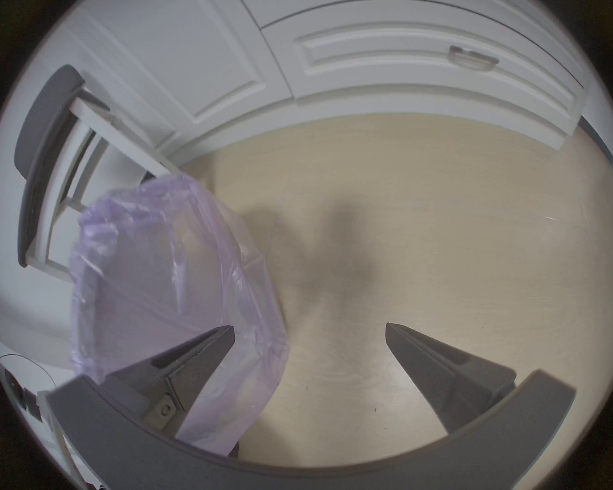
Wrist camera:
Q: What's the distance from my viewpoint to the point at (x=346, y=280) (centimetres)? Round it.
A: about 23 cm
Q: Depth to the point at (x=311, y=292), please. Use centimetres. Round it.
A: about 25 cm
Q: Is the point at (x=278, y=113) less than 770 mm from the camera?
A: yes
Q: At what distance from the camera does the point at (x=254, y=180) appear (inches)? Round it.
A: about 15 in
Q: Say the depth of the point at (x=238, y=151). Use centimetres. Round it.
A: about 47 cm
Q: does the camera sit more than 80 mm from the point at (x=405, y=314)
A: yes
